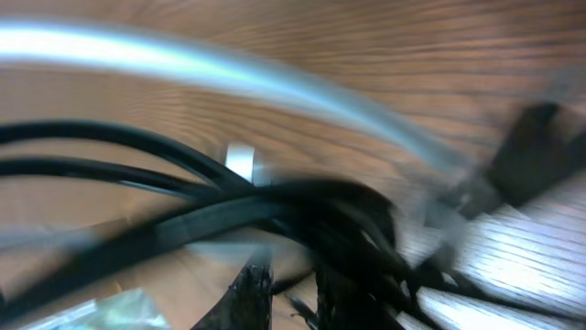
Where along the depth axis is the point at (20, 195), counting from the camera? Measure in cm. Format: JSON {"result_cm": 66.2}
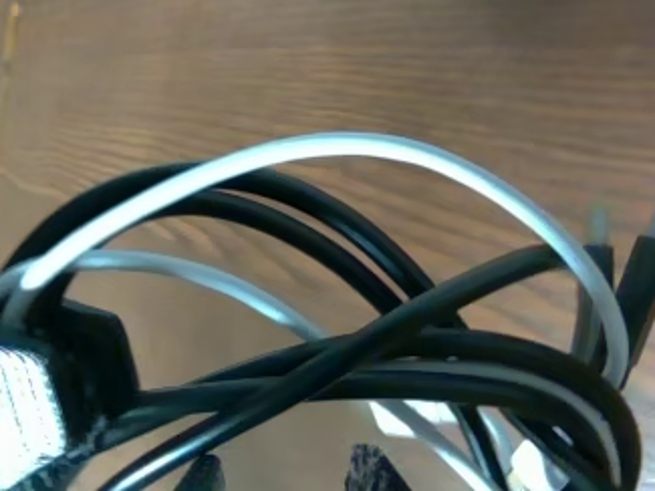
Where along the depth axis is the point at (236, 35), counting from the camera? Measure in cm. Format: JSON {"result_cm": 45.4}
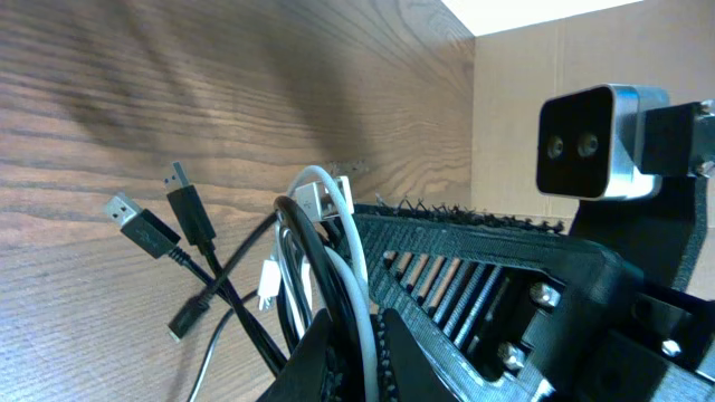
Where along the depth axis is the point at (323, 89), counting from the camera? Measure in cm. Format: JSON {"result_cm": 39.6}
